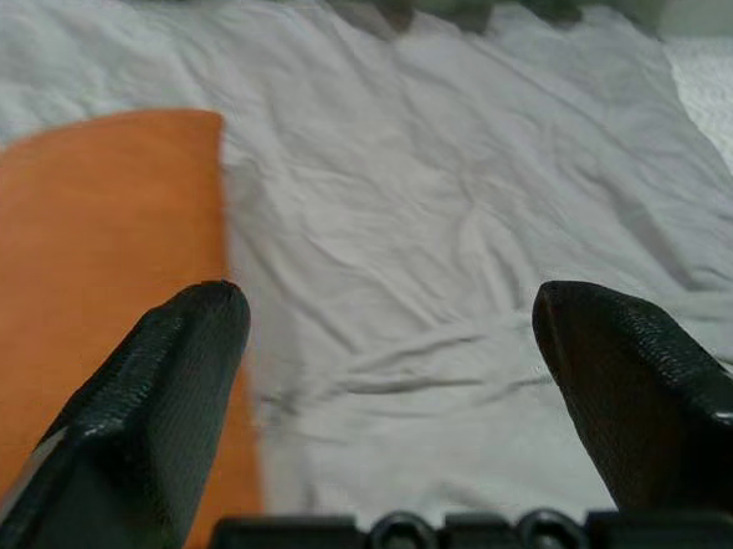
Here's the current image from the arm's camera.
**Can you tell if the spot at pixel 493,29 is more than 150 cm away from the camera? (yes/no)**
no

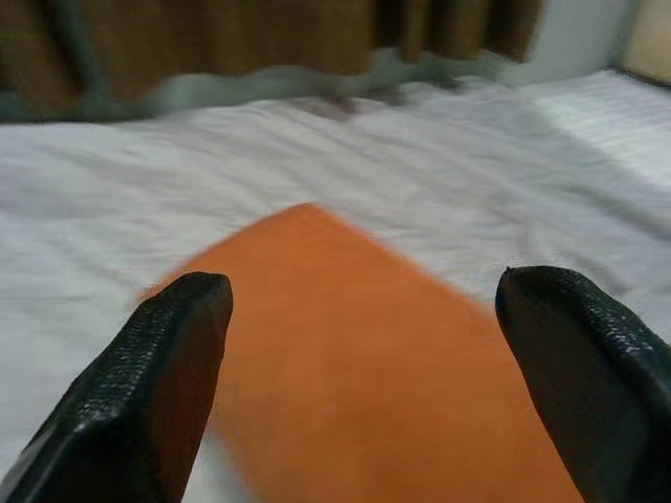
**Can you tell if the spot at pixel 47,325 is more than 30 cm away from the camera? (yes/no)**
yes

